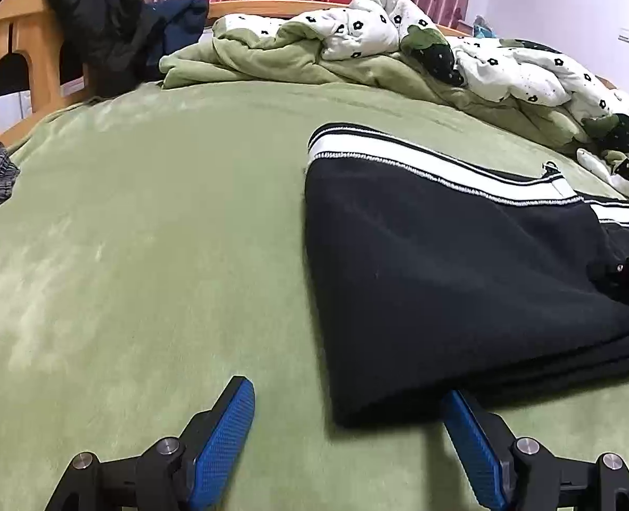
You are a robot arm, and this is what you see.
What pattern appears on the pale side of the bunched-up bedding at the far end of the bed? The pale side bears a scattered pattern of small dark flower-like shapes, along with some larger dark green shapes.
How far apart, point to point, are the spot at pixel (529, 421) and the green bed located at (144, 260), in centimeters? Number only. 22.2
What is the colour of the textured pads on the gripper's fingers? Blue
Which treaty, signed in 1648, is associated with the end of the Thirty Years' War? The Peace of Westphalia
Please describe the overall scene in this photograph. The photograph shows a bed viewed from a gripper whose two fingers are visible along the lower edge. A folded piece of dark fabric with a striped band lies on the bed towards the right. Bunched-up bedding and dark clothing rest near the wooden frame at the far end.
